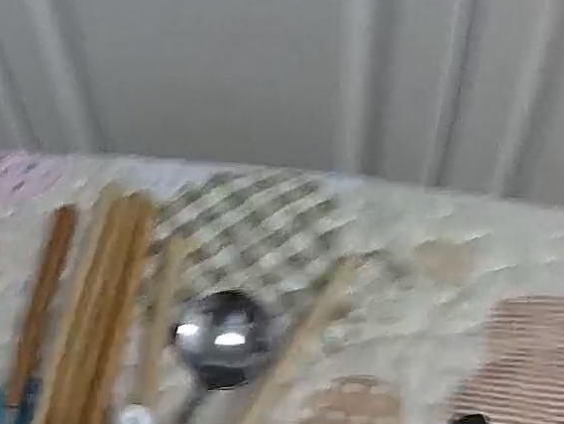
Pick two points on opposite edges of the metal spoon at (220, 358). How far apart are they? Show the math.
Actual size ≈ 3.6 cm
Opposite edges: (181, 360), (267, 356)
Apparent size = sqrt((267 - 181)^2 + (360 - 356)^2) = 86 px
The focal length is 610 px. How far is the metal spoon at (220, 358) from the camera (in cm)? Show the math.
Distance = focal length * actual size / apparent size = 610 * 3.6 / 86 = 25.5 cm
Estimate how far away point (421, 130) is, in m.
0.557
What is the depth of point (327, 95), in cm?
54.8
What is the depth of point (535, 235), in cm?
27.3
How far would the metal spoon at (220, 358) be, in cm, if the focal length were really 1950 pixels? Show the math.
Distance = focal length * actual size / apparent size = 1950 * 3.6 / 86 = 81.6 cm
